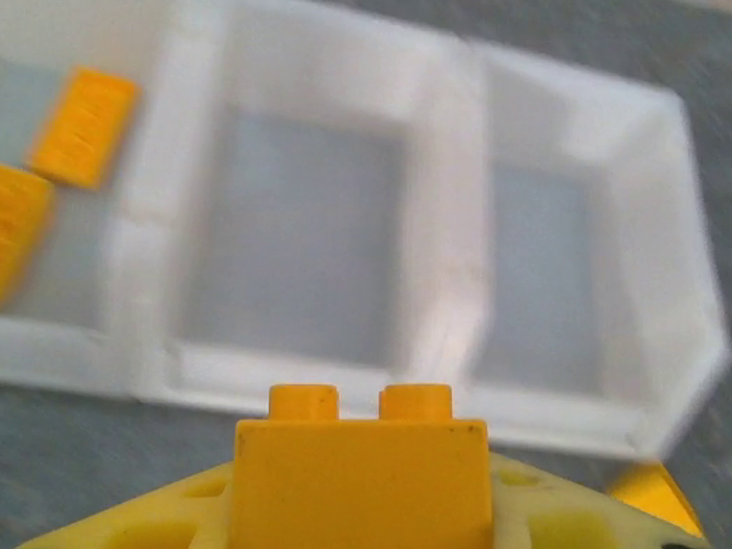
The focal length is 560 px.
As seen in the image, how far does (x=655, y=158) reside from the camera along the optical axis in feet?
0.923

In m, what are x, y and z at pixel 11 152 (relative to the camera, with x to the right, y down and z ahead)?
(-0.177, -0.061, 0.275)

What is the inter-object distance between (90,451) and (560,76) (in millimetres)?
284

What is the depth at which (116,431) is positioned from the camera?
24.0cm

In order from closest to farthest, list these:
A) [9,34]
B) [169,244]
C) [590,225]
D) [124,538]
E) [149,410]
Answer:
[124,538]
[169,244]
[149,410]
[9,34]
[590,225]

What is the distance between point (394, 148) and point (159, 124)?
0.151 meters

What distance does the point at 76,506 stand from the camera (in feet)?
0.741

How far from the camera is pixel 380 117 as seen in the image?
315mm

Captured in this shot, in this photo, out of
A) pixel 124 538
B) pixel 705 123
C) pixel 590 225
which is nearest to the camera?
pixel 124 538

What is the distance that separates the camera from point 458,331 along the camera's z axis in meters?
0.221

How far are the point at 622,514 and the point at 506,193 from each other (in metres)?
0.282

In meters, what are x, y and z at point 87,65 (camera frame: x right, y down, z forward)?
(-0.148, -0.111, 0.293)

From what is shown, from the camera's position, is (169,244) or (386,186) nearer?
(169,244)

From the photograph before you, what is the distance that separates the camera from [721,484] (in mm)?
296

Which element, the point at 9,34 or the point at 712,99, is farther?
the point at 712,99

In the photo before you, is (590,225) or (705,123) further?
(705,123)

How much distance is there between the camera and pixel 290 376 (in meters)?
0.230

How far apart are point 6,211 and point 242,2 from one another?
0.141 metres

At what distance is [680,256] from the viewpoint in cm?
25.4

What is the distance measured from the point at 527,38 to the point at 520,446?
0.936ft

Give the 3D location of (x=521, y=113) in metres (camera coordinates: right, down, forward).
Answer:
(0.086, -0.089, 0.308)

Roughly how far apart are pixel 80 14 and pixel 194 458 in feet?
0.729

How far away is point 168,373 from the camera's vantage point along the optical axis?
0.222 meters
